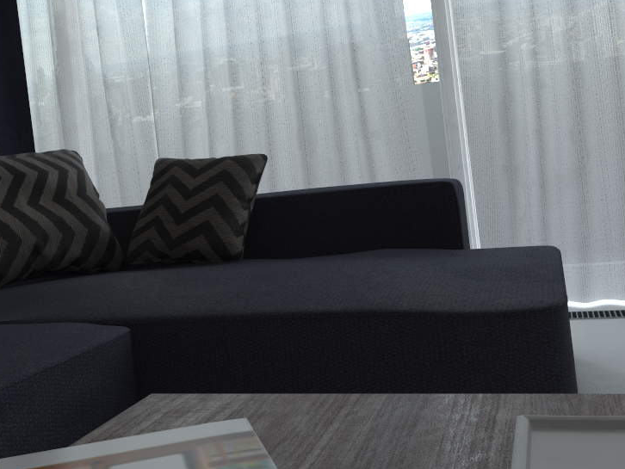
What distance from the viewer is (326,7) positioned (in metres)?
2.92

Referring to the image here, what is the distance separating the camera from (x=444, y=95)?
292cm

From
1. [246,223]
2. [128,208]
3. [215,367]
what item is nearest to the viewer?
[215,367]

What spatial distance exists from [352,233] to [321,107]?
0.85m

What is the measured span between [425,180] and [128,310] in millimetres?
1031

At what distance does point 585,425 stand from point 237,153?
2533 mm

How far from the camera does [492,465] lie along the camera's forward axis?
1.96 feet

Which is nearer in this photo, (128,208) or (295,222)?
(295,222)

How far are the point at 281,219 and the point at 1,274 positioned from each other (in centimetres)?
86

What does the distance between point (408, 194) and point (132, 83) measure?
151 centimetres

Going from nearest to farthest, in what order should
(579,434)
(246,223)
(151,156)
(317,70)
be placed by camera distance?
(579,434), (246,223), (317,70), (151,156)

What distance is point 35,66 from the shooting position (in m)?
3.33

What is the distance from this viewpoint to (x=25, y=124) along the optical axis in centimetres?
333

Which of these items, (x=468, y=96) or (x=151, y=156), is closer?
(x=468, y=96)

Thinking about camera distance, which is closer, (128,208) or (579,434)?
(579,434)

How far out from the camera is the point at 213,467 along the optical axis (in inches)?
23.7

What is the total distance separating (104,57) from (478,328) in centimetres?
233

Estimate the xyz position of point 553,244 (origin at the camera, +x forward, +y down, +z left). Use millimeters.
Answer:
(2757, 32, -848)

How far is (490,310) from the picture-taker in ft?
4.65

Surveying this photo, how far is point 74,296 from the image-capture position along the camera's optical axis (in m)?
1.84

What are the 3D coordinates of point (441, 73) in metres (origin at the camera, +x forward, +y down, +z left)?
(2.92, -0.62, -0.50)

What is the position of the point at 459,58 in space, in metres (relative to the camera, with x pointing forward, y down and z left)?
(2.76, -0.64, -0.53)

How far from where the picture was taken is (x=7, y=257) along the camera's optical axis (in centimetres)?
220
